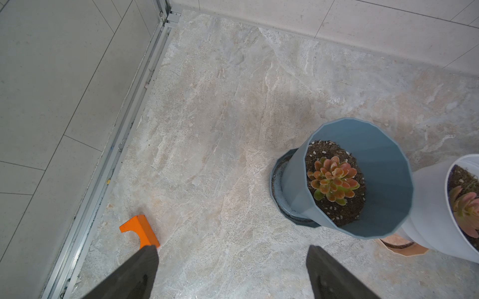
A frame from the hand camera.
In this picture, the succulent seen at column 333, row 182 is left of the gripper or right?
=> right
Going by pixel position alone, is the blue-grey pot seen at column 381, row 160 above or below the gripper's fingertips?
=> above
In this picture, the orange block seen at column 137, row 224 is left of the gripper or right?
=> left
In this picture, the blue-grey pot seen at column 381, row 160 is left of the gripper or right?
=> right
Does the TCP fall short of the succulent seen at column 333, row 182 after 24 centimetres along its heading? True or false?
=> false
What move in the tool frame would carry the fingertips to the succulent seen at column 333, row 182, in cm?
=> 13.8 centimetres right, 4.4 centimetres down and 12.7 centimetres forward
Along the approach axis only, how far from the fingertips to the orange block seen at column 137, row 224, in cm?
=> 12.6 centimetres
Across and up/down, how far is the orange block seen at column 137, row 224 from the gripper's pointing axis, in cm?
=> 14.9 centimetres left and 11.8 centimetres down
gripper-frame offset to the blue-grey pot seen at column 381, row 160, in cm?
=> 21.0 centimetres right, 2.2 centimetres down and 14.5 centimetres forward
